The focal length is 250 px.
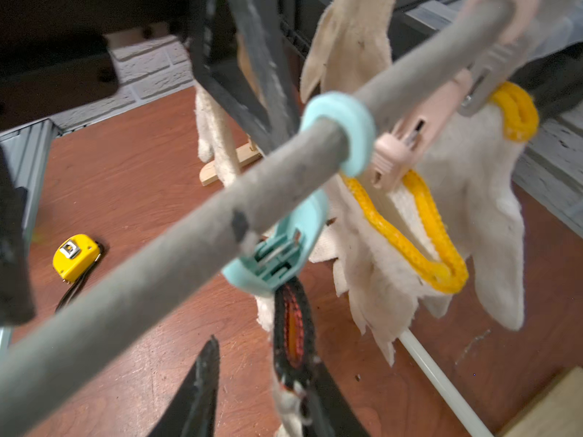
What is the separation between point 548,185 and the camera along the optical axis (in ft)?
1.15

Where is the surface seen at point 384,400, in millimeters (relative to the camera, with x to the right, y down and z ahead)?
(86, 162, 250)

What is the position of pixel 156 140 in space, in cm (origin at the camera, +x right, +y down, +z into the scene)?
(-27.4, -14.8, 46.2)

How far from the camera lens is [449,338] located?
275 millimetres

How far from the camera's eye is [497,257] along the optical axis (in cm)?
14.3

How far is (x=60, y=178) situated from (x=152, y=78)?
0.980 ft

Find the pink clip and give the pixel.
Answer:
(410, 148)

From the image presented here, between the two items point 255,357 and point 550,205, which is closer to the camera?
point 255,357

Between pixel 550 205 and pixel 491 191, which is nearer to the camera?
pixel 491 191

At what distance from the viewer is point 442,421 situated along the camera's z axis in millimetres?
243

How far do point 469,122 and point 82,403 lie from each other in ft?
1.37

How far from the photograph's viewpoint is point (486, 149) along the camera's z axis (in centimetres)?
12.6

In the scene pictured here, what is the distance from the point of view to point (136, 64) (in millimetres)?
518

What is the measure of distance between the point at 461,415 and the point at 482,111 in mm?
241

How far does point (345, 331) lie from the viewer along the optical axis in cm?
28.0

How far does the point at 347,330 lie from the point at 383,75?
262 millimetres

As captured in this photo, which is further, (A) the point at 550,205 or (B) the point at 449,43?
(A) the point at 550,205

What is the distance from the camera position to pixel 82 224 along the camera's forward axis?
37.0 centimetres
